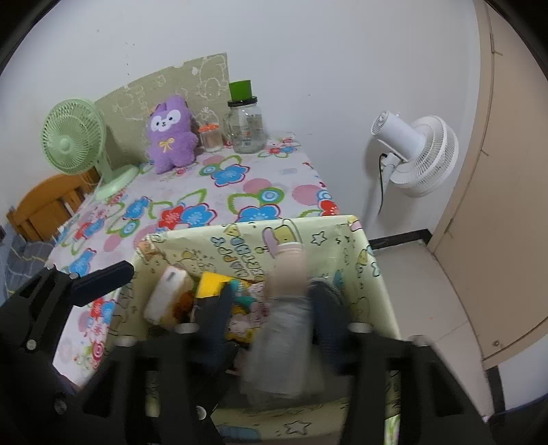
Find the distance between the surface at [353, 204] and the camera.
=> 85.3 centimeters
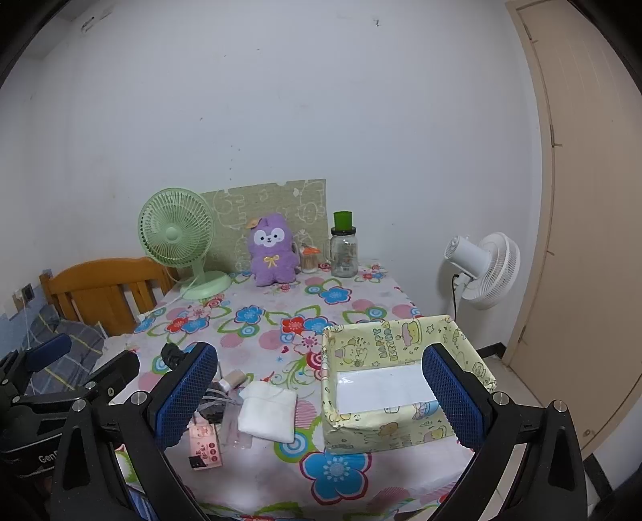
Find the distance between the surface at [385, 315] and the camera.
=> 53.1 centimeters
